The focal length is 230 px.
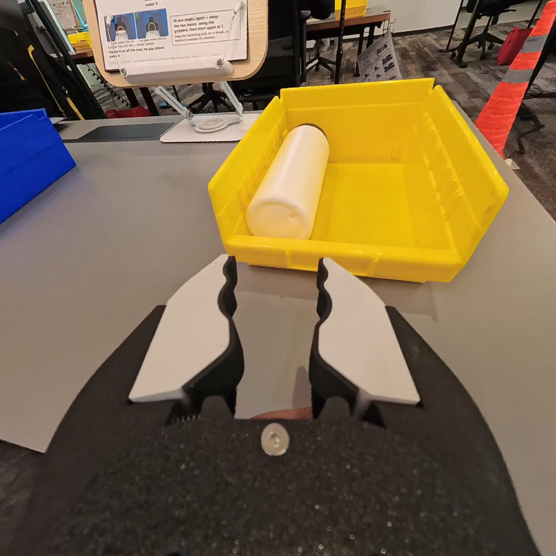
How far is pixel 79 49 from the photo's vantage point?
2043mm

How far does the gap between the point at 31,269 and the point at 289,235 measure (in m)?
0.346

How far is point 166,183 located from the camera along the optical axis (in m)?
0.424

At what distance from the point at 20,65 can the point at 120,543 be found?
1827 mm

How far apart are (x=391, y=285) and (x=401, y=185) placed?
18.7 centimetres

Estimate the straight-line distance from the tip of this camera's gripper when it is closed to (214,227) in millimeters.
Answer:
212

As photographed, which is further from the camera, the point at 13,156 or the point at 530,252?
the point at 13,156

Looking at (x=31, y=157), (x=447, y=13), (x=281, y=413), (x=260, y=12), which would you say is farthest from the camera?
(x=447, y=13)

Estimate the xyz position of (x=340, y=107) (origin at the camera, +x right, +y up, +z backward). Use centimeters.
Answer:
(9.4, 25.9, -35.3)

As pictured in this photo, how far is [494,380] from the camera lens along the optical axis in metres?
0.172

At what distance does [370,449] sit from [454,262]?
0.606ft

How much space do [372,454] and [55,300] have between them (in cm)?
35.5

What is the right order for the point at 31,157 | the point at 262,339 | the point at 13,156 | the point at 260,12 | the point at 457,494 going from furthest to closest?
the point at 31,157 > the point at 13,156 > the point at 260,12 > the point at 262,339 > the point at 457,494

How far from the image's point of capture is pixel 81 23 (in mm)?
2379

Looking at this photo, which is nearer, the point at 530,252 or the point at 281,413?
the point at 281,413

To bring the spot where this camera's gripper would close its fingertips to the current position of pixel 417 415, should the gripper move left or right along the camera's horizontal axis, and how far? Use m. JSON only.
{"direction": "right", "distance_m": 0.035}

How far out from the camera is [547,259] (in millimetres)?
234

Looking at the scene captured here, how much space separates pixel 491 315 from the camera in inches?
8.00

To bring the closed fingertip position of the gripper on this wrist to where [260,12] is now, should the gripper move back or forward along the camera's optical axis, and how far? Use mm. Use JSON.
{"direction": "forward", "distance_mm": 233}

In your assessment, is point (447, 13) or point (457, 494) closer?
point (457, 494)

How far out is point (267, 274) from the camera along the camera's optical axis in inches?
10.29

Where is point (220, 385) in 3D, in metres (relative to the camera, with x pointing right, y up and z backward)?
(-0.017, -0.032, -0.069)

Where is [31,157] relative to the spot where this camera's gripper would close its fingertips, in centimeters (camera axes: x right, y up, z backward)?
(-45.4, 21.2, -28.8)

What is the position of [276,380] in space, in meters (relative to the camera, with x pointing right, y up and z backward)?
(-0.001, -0.083, -0.189)

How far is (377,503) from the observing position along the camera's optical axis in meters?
0.041

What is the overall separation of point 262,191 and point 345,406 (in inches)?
8.59

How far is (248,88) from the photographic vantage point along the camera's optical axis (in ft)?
5.234
